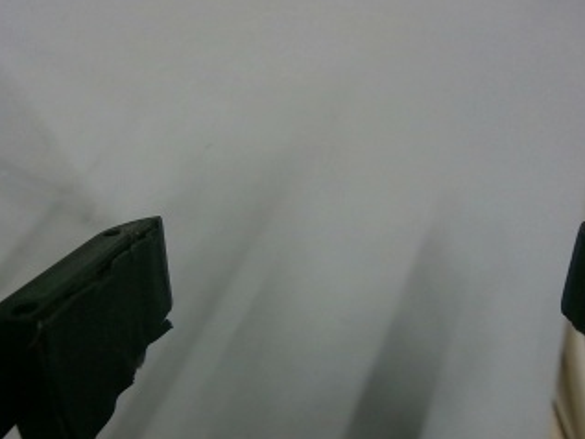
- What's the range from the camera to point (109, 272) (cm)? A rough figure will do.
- About 7 centimeters.
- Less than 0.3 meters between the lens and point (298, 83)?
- Yes.
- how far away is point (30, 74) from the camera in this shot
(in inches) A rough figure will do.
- About 7 inches.
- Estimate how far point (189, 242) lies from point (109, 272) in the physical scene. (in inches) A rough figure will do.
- About 3 inches.
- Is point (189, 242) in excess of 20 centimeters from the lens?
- No.
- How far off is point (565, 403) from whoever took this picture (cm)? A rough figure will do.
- About 18 centimeters.
